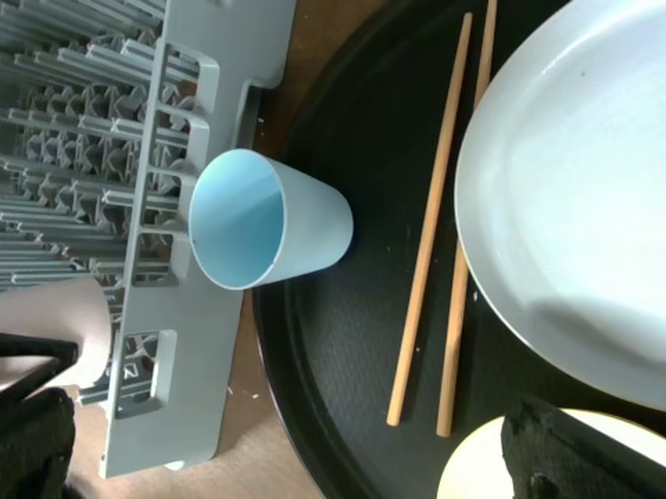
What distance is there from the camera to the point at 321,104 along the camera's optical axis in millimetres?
302

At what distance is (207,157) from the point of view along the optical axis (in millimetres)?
305

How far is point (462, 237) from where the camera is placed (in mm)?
240

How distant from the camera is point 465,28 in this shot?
0.256 m

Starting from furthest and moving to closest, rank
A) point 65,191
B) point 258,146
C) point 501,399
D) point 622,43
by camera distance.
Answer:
point 65,191 > point 258,146 > point 501,399 > point 622,43

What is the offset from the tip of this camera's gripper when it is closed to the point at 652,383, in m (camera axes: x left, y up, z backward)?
(-0.146, -0.023, -0.112)

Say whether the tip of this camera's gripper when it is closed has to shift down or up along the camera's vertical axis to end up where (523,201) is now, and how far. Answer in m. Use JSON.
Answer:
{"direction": "up", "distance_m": 0.059}

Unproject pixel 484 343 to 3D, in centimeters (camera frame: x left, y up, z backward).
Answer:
(-8.1, -5.1, -25.2)

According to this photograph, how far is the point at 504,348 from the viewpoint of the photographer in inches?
9.69

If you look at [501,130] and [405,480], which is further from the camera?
[405,480]

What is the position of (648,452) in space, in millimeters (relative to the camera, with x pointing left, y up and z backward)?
(-118, -76, -181)

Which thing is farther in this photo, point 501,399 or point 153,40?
point 153,40

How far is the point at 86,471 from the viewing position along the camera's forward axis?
505 mm

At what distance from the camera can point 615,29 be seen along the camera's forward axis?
21.2 cm

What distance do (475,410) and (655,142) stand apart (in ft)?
0.511

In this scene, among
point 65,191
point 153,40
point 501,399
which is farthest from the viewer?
point 65,191

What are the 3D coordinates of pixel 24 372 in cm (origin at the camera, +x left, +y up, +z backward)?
(18.6, -7.4, -25.3)

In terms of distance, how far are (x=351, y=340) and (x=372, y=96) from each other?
0.159 m

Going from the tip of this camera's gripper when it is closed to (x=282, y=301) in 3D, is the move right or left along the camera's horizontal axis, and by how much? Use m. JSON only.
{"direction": "left", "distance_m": 0.028}

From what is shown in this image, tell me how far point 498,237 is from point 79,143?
46.3cm

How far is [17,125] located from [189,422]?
1.666 feet

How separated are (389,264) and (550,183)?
98 mm

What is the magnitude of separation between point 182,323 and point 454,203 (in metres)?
0.203

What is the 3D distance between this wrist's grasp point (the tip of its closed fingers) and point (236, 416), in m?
0.296

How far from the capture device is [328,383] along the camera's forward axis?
308mm

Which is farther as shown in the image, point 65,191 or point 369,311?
point 65,191

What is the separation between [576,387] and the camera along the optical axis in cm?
22.8
